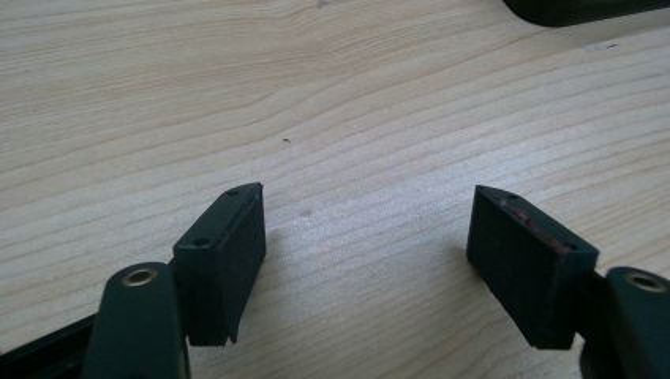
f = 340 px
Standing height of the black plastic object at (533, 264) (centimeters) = 4.4
